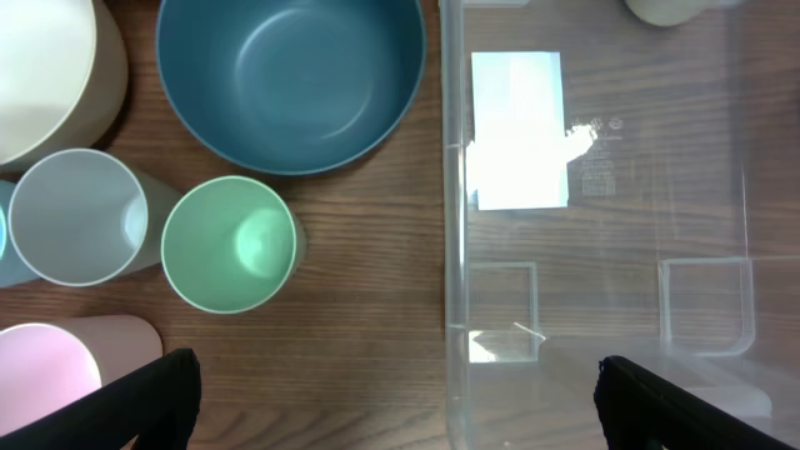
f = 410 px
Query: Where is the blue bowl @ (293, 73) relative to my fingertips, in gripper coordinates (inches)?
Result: 3.3 in left; 1.6 in up; 10.4 in forward
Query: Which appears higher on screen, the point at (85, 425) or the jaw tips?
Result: the jaw tips
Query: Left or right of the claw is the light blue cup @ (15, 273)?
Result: left
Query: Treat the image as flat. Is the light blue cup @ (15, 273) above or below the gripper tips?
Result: above
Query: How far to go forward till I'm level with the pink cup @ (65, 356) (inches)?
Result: 5.4 in
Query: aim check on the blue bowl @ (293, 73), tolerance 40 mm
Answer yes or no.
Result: no
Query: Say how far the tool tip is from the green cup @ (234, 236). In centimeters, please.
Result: 24.3 cm
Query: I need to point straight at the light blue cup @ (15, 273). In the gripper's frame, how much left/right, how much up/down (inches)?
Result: 9.0 in left; 2.3 in down
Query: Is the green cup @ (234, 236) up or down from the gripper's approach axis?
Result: down
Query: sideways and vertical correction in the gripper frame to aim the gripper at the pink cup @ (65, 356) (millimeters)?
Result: 231 mm left; 130 mm down
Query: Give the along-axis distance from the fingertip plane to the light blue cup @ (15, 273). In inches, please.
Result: 5.2 in
